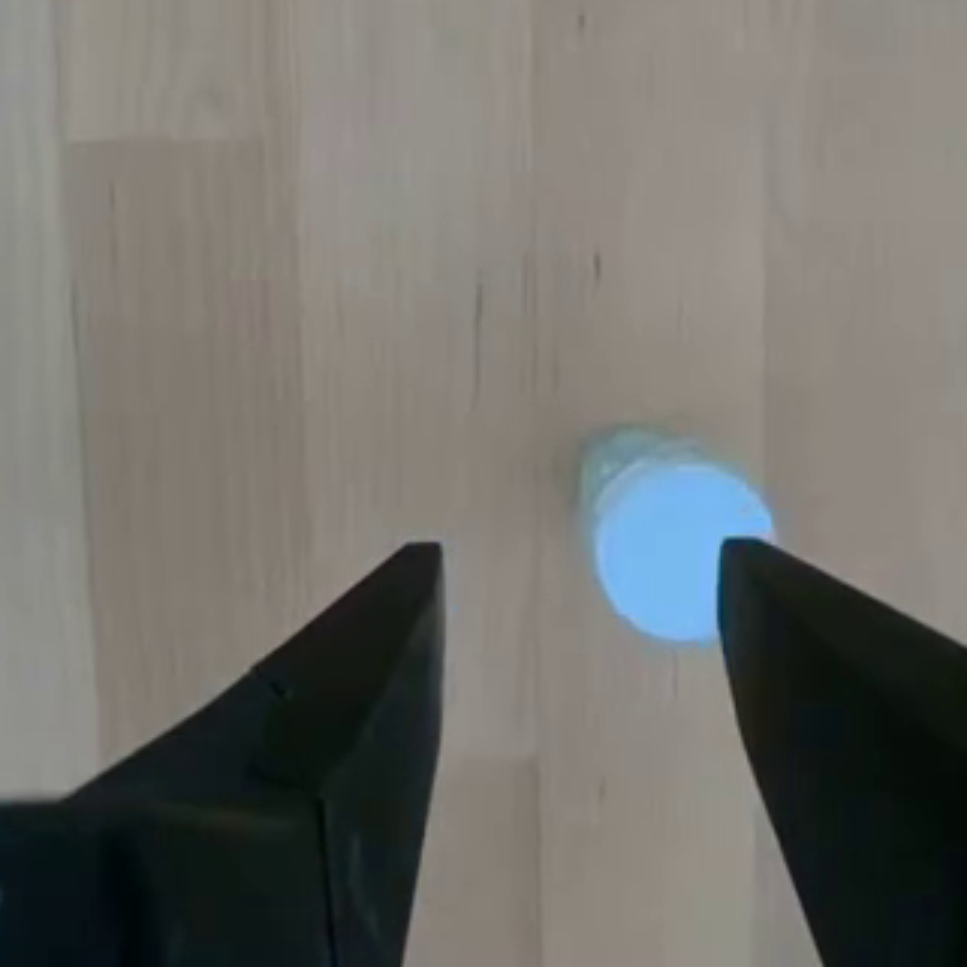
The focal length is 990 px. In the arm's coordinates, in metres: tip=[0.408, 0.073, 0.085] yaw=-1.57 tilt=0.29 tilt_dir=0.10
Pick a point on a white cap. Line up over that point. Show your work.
White cap: at (679, 546)
Spot straight below the gripper: (580, 530)
Error right in the picture ≈ 0.014 m
Error up in the picture ≈ -0.002 m
Picture right, in the arm's axes = (cos(yaw), sin(yaw)) = (cos(-1.57), sin(-1.57)) = (0.001, -1.000)
Picture up, in the arm's axes = (-sin(yaw), cos(yaw)) = (1.000, 0.001)
Move = error right · picture right + error up · picture up = 0.014 · (0.001, -1.000) + (-0.002) · (1.000, 0.001) = (-0.002, -0.014) m
New position = tip + move = (0.408, 0.073) + (-0.002, -0.014) = (0.406, 0.059) m
Length of the move = √((-0.002)² + (-0.014)²) = 0.014 m
Lined up before moving (within 0.02 m)? 0.014 < 0.02, so yes
